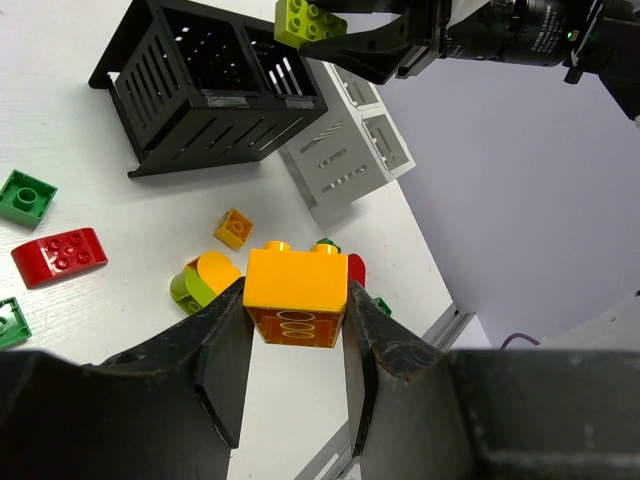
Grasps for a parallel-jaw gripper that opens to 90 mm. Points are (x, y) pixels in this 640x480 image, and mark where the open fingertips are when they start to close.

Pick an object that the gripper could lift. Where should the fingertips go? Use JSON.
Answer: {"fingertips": [[211, 217], [248, 245]]}

